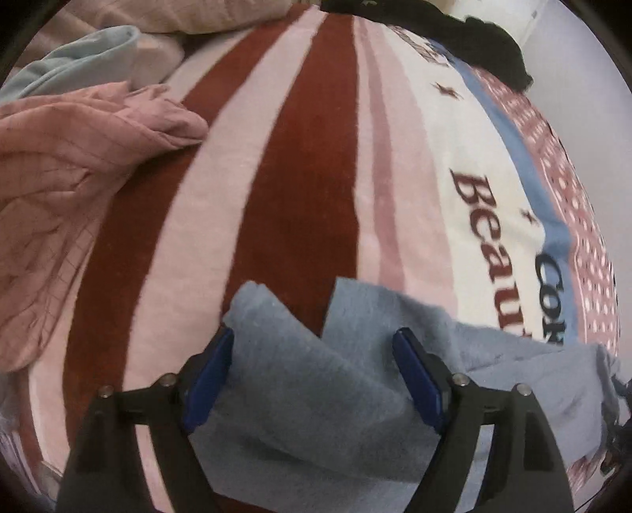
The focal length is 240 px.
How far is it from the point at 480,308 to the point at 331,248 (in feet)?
0.39

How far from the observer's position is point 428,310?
4.96 inches

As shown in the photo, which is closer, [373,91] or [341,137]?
[341,137]

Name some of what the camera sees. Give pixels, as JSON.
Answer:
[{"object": "pale blue cloth", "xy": [79, 59]}, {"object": "pink checked garment", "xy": [59, 178]}]

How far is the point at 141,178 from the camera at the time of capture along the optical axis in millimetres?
158

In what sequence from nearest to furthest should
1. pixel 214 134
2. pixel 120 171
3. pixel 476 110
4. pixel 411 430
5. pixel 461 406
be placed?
pixel 461 406
pixel 411 430
pixel 120 171
pixel 214 134
pixel 476 110

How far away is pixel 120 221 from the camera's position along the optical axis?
14.3cm

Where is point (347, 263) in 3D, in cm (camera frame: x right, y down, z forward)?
(2.0, -0.2, 14.5)

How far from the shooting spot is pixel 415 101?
0.22 m

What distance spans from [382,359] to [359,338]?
0.02 metres

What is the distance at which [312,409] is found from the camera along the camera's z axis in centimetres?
10.7

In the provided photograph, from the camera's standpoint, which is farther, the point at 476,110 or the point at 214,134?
the point at 476,110

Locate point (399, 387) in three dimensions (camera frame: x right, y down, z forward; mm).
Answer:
(47, 67, 115)

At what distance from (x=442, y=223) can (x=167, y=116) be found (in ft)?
0.74

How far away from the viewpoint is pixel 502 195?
7.33 inches

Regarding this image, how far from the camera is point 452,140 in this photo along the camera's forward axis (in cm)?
20.4

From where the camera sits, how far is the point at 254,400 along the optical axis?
10.8cm

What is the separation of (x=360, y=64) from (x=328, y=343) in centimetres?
34.8
